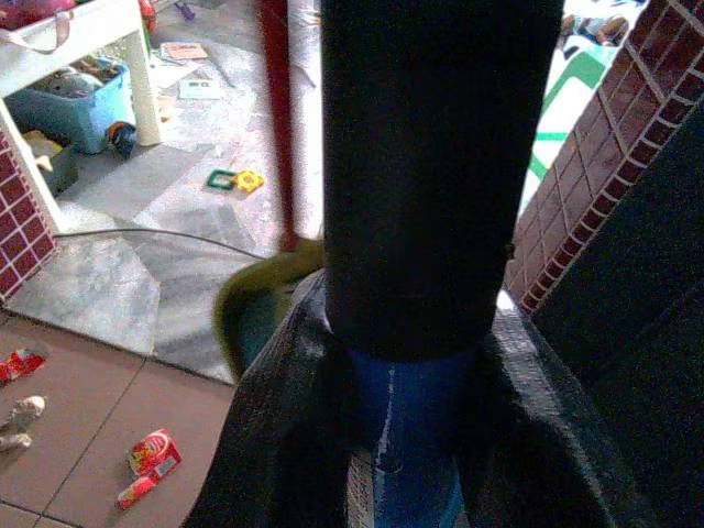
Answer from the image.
Find the distance between the spot at pixel (201, 373) and the camera. Answer in a sentence.
Answer:
The camera sees the spot at pixel (201, 373) at a depth of 87.5 cm.
Work out which of the spot at pixel (91, 298) and the spot at pixel (109, 90) is closer to the camera. Answer in a sentence.
Answer:
In the comparison between the spot at pixel (91, 298) and the spot at pixel (109, 90), the closer to the camera is the spot at pixel (91, 298).
Out of the spot at pixel (644, 140) and the spot at pixel (384, 476), which one is the farther away? Answer in a sentence.
Answer:
Out of the spot at pixel (644, 140) and the spot at pixel (384, 476), the one further from the camera is the spot at pixel (644, 140).
I want to know how far the spot at pixel (413, 441) is from the camera. Answer in a sentence.
Answer:
The camera is separated from the spot at pixel (413, 441) by 7.0 cm.
Determine the distance from the spot at pixel (362, 384) to the spot at pixel (644, 140). Answer in a sentence.
Answer:
The segment joining the spot at pixel (362, 384) and the spot at pixel (644, 140) has a length of 43.0 cm.
